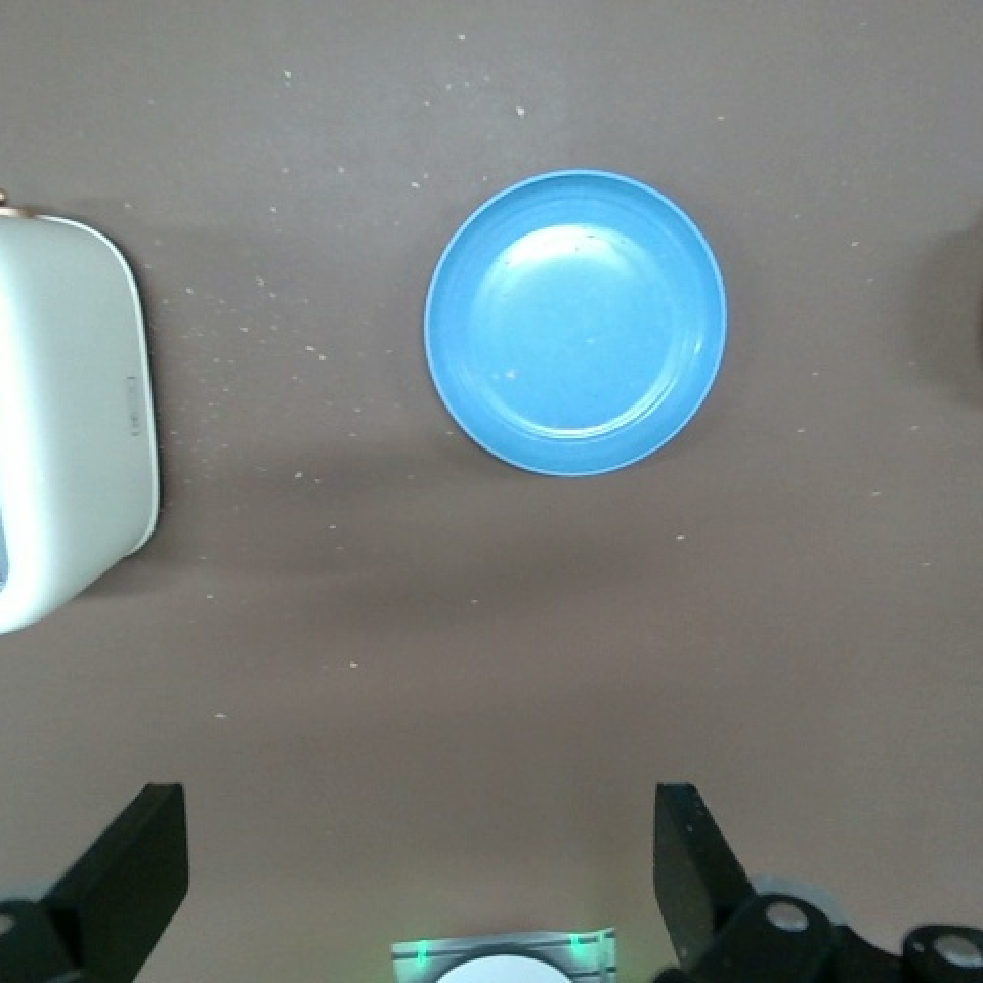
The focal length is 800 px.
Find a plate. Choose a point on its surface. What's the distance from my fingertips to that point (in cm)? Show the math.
Where the fingertips would meet: at (423, 800), depth ≈ 16.4 cm
Plate: at (578, 295), depth ≈ 53.3 cm
Ahead = object depth - fingertip depth = 53.3 - 16.4 = 36.9 cm
Right of the fingertips ≈ 8.1 cm
Down from the fingertips ≈ -19.9 cm
Total distance = sqrt(ahead^2 + right^2 + down^2) = sqrt(36.9^2 + 8.1^2 + (-19.9)^2) = 42.7 cm
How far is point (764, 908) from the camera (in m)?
0.11
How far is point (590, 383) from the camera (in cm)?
54.9
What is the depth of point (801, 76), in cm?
50.6
